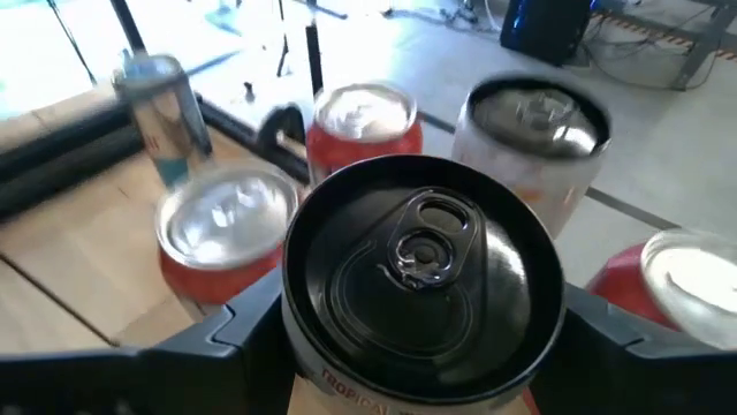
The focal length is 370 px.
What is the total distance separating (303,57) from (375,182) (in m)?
2.544

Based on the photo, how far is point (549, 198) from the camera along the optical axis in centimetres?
13.3

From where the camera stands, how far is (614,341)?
0.199 feet

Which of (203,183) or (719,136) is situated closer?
(203,183)

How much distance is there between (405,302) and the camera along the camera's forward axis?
0.254 ft

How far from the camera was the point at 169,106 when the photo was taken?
293mm

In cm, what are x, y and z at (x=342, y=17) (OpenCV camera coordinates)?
(-24.2, -144.6, 283.1)

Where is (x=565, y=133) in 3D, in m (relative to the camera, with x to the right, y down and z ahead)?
(0.069, -0.027, 0.135)

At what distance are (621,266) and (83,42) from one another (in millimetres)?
3153

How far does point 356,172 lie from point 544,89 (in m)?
0.106

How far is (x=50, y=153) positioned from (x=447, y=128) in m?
1.723

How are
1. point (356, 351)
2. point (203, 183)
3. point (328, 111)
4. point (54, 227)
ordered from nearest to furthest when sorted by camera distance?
point (356, 351)
point (203, 183)
point (328, 111)
point (54, 227)

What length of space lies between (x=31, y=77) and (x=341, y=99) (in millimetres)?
2795

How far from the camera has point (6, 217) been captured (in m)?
0.351

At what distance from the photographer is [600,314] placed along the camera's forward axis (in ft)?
0.231

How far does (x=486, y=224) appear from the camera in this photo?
91 mm

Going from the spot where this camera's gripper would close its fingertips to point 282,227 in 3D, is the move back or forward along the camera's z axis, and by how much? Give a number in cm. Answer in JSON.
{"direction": "forward", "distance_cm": 3.2}

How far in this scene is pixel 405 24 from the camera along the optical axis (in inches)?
109.66

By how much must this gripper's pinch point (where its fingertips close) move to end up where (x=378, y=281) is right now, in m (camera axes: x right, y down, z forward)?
(-0.010, -0.003, -0.029)

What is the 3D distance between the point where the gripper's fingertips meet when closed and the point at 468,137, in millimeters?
60

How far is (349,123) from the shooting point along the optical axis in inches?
7.42

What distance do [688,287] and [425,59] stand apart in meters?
2.520

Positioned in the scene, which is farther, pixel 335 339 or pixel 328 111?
pixel 328 111

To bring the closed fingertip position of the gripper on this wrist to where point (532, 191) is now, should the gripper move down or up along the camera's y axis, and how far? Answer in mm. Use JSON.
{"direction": "up", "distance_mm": 24}

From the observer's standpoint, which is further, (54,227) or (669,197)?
(669,197)

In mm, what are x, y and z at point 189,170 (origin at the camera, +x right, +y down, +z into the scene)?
(-167, -35, 336)

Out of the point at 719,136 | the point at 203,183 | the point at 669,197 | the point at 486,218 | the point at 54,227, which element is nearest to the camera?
the point at 486,218
